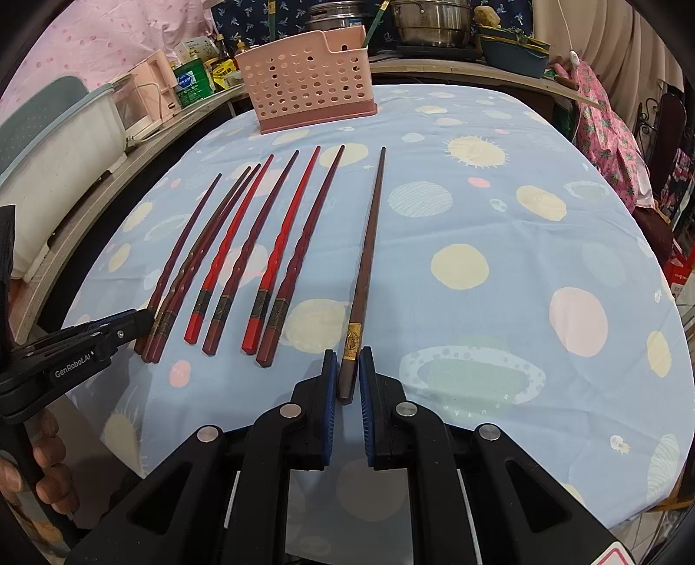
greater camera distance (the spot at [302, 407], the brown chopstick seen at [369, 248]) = brown chopstick seen at [369, 248]
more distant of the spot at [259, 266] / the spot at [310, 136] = spot at [310, 136]
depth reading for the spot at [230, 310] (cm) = 16
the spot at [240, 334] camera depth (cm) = 15
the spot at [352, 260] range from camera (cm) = 17
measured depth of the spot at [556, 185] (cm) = 18
